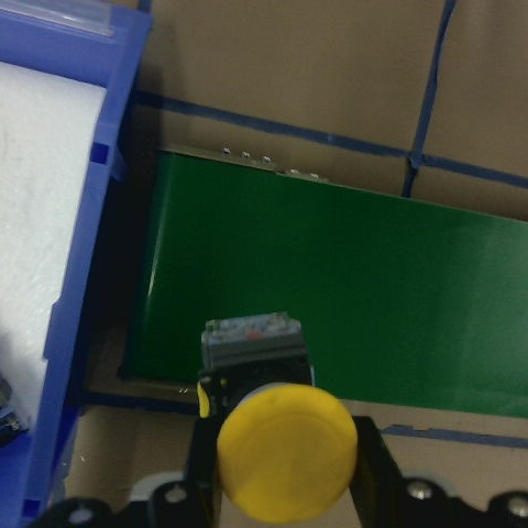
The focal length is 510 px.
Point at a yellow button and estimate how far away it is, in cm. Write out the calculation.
Location: (287, 444)
Endpoints: (218, 453), (355, 453)
Span in pixels = 355 − 218 = 137 px
Real span ≈ 3.6 cm
Distance = focal length × real span ÷ span in pixels = 510 × 3.6 ÷ 137 = 13.4 cm
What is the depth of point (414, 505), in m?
0.107
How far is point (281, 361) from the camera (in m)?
0.181
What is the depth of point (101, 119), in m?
0.239
